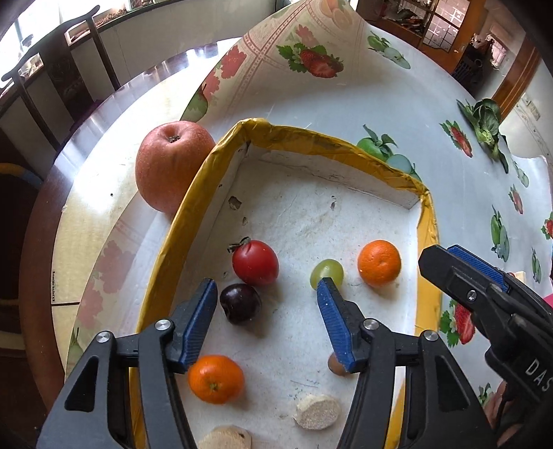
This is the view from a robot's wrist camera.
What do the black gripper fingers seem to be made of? Black plastic or rubber
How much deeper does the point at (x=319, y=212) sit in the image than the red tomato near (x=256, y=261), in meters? 0.048 metres.
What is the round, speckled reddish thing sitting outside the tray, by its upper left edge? It looks like a red apple.
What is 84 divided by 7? 12
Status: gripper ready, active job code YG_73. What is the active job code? YG_73
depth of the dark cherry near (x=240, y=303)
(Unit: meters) 0.127 metres.
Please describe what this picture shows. Black gripper fingers reach over a white-bottomed tray with a yellow rim, holding small round items that look like fruit and vegetables, on a table with a patterned cloth.
